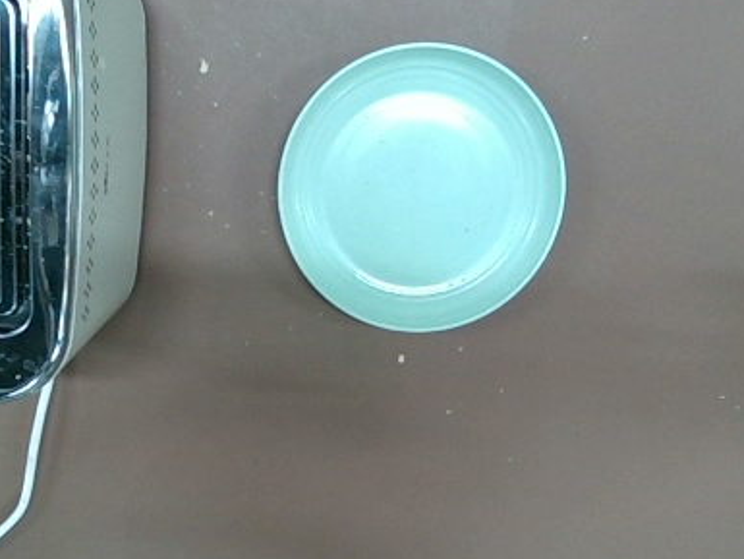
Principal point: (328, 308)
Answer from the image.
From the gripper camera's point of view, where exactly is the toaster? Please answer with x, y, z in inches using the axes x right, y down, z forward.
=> -5.6, -4.9, 13.0
